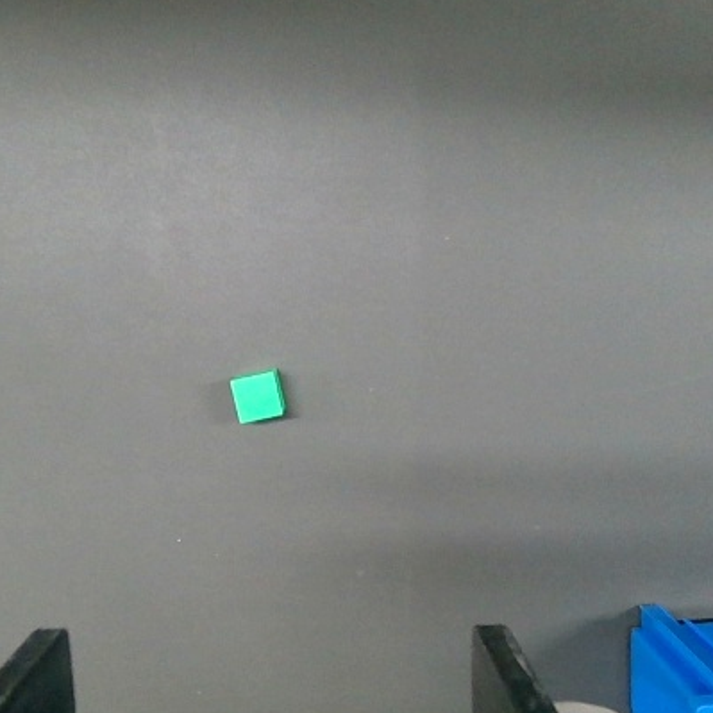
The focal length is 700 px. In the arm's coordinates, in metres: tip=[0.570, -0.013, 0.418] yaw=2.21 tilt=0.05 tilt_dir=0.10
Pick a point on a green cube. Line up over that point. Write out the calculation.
Green cube: at (260, 399)
Where the gripper would land: (318, 421)
Error right in the picture ~ -0.047 m
Error up in the picture ~ 0.020 m
Picture right, in the arm's axes = (cos(yaw), sin(yaw)) = (cos(2.21), sin(2.21)) = (-0.597, 0.803)
Picture up, in the arm's axes = (-sin(yaw), cos(yaw)) = (-0.803, -0.597)
Move = error right * picture right + error up * picture up = -0.047 * (-0.597, 0.803) + 0.020 * (-0.803, -0.597) = (0.012, -0.050) m
Target = tip + move = (0.570, -0.013) + (0.012, -0.050) = (0.582, -0.063) m
Length of the move = sqrt(0.012**2 + (-0.050)**2) = 0.051 m
Lined up before the move (within 0.02 m)? 0.051 >= 0.02, so no
